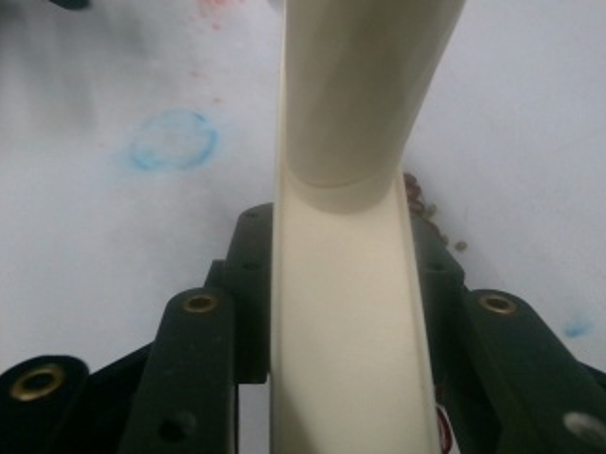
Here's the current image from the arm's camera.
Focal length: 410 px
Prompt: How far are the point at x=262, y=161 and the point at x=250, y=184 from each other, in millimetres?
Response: About 15 millimetres.

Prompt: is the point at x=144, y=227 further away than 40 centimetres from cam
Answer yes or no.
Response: no

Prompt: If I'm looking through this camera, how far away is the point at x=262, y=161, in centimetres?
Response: Around 21.6 centimetres.

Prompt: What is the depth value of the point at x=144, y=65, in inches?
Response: I'd estimate 10.2 inches.

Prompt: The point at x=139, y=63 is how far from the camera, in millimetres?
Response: Close to 262 millimetres.

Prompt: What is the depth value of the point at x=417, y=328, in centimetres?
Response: Its depth is about 7.3 centimetres.

